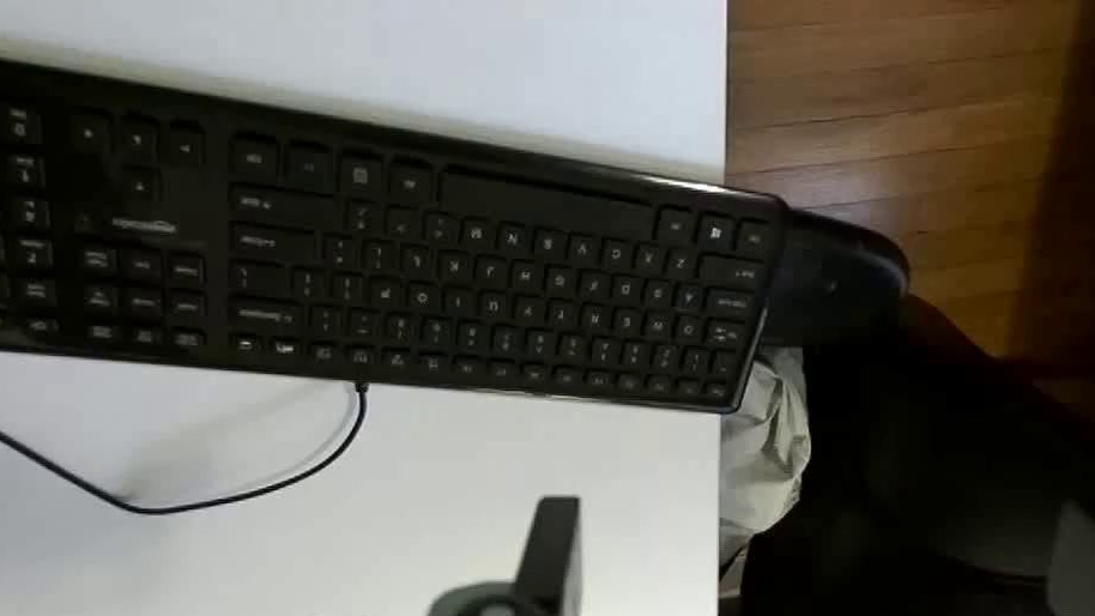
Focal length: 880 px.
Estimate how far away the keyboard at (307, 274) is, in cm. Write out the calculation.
Actual size: about 13.4 cm
Edge pixels: (291, 374), (334, 119)
Size in the image = sqrt((334 - 291)^2 + (374 - 119)^2) = 259 px
Distance = focal length * actual size / size in the image = 880 * 13.4 / 259 = 45.5 cm
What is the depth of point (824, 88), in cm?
121.8
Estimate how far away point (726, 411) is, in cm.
54.9
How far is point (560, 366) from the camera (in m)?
0.505
